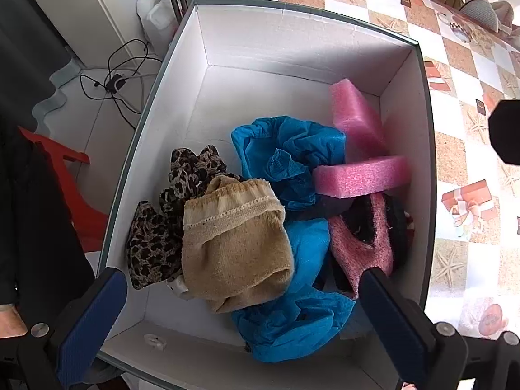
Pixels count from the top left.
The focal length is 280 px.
Q: Which way does the tan sock located at <237, 260> slide in the picture if it's pulled away from the pink sponge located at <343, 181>, right or left?
A: left
Q: Slicing the image top to bottom at a point between the pink sponge and the tan sock located at <237, 260>, would the pink sponge be in the left or right half?
A: right
Q: If a loop walks image rows from top to bottom, which of the pink sponge or the tan sock located at <237, 260> does it hit last?
A: the tan sock
Q: Suppose the photo is turned upside down. Does the tan sock located at <237, 260> end up nearer the top than the pink sponge?
A: yes
